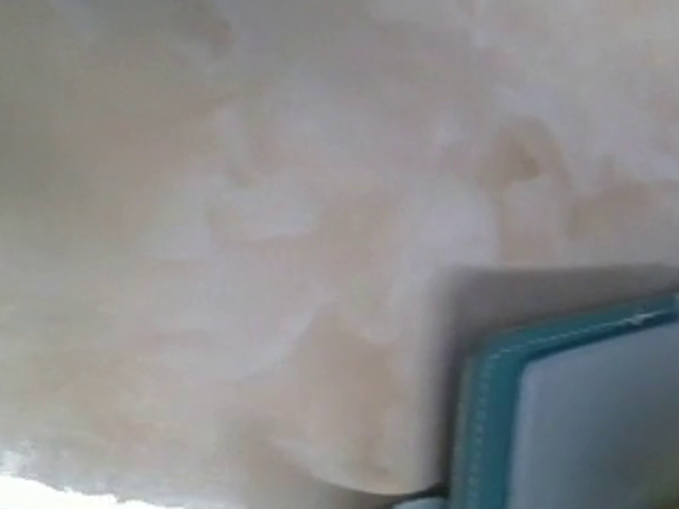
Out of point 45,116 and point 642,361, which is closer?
point 45,116

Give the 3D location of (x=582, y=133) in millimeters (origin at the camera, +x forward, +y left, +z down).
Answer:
(178, -50, -25)

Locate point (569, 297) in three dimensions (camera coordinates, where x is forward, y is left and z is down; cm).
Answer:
(18.8, -5.0, 0.9)

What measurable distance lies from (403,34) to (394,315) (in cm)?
5.3

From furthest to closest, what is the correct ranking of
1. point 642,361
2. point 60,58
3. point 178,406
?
1. point 642,361
2. point 178,406
3. point 60,58

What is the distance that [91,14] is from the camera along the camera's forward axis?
0.436 ft

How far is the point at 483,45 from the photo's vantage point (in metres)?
0.163

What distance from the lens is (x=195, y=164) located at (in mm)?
146

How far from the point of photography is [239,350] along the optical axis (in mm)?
158

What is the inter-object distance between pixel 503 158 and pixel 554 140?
1.3 centimetres

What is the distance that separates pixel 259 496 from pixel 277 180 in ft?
0.203

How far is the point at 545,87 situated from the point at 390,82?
0.034m

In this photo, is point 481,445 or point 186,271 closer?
point 186,271

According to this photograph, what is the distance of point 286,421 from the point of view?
0.166 meters

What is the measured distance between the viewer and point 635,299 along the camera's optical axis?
0.196 m

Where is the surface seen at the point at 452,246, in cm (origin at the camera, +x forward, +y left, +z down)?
(17.2, -2.2, -0.2)

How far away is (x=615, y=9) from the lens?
0.173 metres

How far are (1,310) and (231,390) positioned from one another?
43 mm

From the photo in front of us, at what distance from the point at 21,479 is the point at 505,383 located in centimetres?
9.0

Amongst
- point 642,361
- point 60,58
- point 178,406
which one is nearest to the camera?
point 60,58

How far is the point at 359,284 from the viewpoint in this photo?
6.49 inches

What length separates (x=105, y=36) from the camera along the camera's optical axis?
135 mm

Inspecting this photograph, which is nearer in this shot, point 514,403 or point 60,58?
point 60,58
